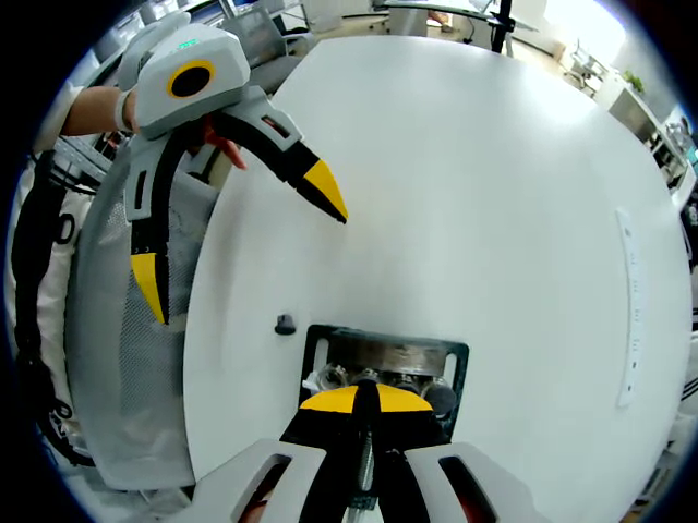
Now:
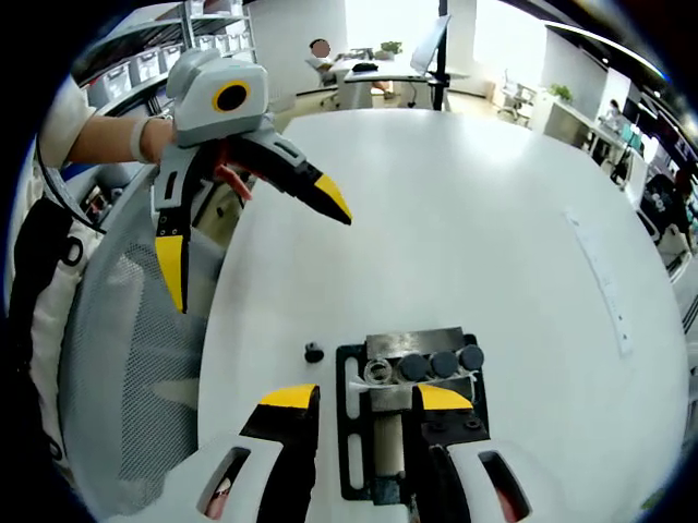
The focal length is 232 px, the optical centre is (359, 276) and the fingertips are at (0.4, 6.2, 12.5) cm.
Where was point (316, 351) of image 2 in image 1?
[288, 326]
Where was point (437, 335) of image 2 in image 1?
[414, 353]
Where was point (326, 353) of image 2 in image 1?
[299, 329]
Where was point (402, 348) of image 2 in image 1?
[370, 357]
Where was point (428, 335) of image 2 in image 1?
[403, 350]
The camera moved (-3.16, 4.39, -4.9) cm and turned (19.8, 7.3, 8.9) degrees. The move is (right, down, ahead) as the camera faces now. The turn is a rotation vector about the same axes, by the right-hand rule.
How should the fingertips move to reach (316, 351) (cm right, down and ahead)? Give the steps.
Same point in image 1: (288, 326)
Lens distortion: small
With the camera's turn undone = (288, 326) rotated by (-19.8, -7.3, -8.9) degrees = (257, 443)
Parallax in y = 443 − 351 = 92 px
Pixels from centre = 443 − 276 = 167 px
Depth = (focal length × move down − pixels from centre × move ahead) ÷ parallax = (232 × 4.39 − 167 × (-4.9)) ÷ 92 = (1018.48 − (-818.3)) ÷ 92 = 1836.78 ÷ 92 = 20.0 cm
Right of the camera ≈ -3.9 cm
Down from the camera ≈ 6.8 cm
Offset = (right, down, depth) − fingertips = (-3.9, 6.8, 20.0) − (0.4, 6.2, 12.5) = (-4.3, 0.6, 7.5) cm
Would the fingertips close on that exact spot? no
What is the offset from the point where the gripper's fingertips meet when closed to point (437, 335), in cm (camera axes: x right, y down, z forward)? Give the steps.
Same point in image 1: (414, 353)
Lens distortion: small
With the camera's turn undone = (414, 353) rotated by (-19.8, -7.3, -8.9) degrees = (411, 444)
Parallax in y = 444 − 335 = 109 px
Pixels from centre = 444 − 276 = 168 px
Depth = (focal length × move down − pixels from centre × move ahead) ÷ parallax = (232 × 4.39 − 168 × (-4.9)) ÷ 109 = (1018.48 − (-823.2)) ÷ 109 = 1841.68 ÷ 109 = 16.9 cm
Right of the camera ≈ 6.1 cm
Down from the camera ≈ 4.5 cm
Offset = (right, down, depth) − fingertips = (6.1, 4.5, 16.9) − (0.4, 6.2, 12.5) = (5.7, -1.7, 4.4) cm
Would the fingertips close on that exact spot? no
